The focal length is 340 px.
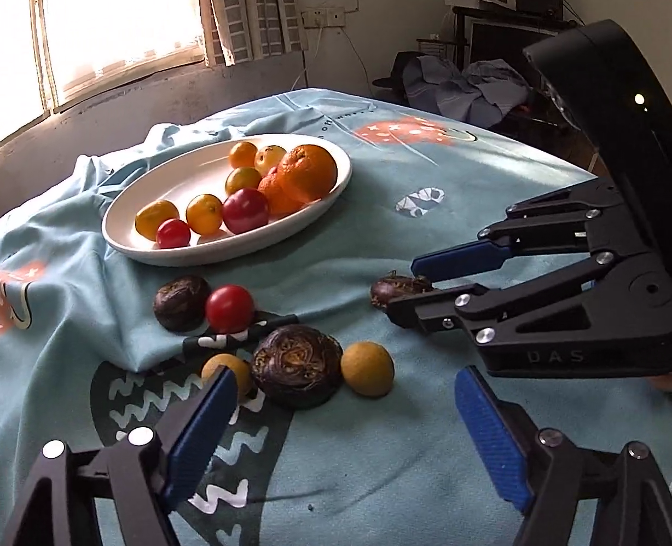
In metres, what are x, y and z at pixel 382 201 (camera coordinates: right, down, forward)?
(0.042, -0.066, 0.303)

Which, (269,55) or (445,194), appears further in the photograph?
(269,55)

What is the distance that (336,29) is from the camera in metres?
1.091

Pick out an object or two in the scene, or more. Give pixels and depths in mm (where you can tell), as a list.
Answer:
- red tomato (229, 308): 190 mm
- white oval plate (138, 249)
- light blue tablecloth (455, 162): 350 mm
- yellow round fruit (368, 368): 154 mm

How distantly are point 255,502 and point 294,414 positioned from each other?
5.1 centimetres

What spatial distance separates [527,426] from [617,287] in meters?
0.054

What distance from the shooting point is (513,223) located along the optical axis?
0.156 m

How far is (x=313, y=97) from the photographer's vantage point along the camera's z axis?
61.6 cm

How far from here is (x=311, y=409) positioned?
0.161m

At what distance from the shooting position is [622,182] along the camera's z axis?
0.207 ft

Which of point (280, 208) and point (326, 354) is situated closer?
point (326, 354)

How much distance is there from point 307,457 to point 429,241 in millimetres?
181

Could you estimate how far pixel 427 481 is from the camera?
0.411 ft

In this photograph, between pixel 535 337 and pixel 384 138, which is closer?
pixel 535 337

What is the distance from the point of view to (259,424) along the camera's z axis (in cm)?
15.6

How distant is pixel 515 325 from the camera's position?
0.327 ft

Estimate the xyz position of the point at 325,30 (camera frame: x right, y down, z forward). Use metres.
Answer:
(-0.049, -0.945, 1.067)

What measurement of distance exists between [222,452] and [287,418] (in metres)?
0.038
